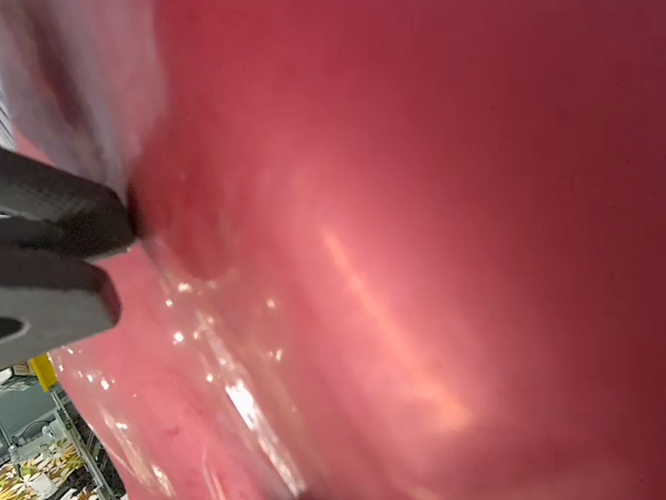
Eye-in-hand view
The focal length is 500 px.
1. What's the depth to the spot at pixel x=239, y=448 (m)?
0.096m
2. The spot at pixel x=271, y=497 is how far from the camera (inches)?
3.7in
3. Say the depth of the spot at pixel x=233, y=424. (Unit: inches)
3.7in
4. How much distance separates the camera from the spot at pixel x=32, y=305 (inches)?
2.9in
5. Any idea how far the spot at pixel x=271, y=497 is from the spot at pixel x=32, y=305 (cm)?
5.6cm
